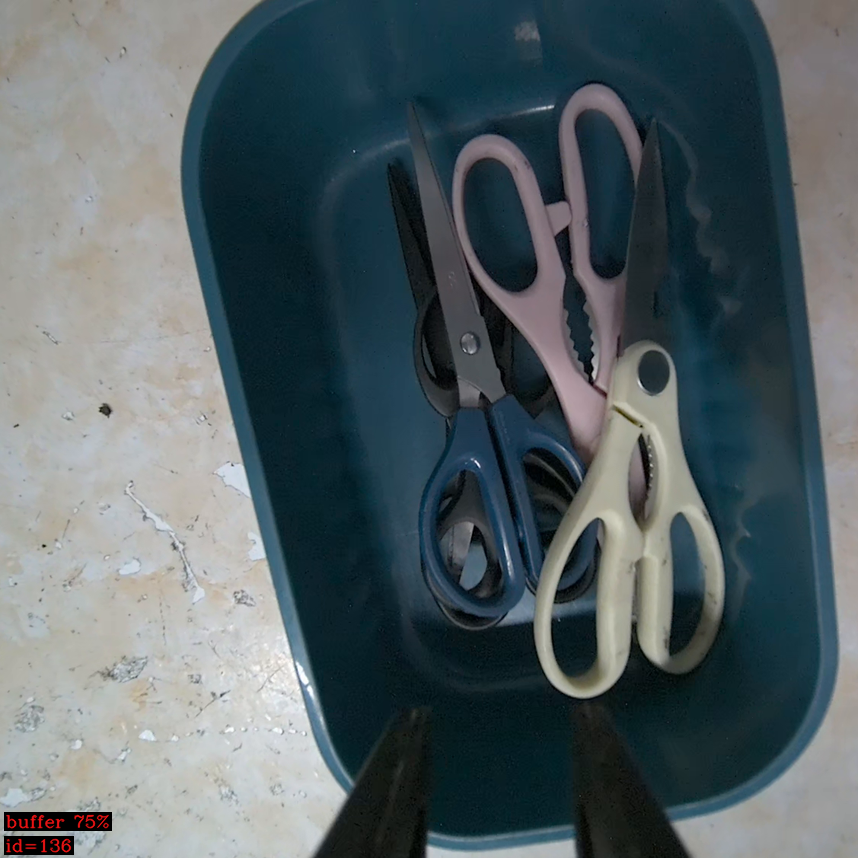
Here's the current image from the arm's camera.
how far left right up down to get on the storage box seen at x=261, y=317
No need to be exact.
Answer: 72 millimeters left; 50 millimeters up.
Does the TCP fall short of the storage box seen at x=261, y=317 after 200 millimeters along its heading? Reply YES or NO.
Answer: NO.
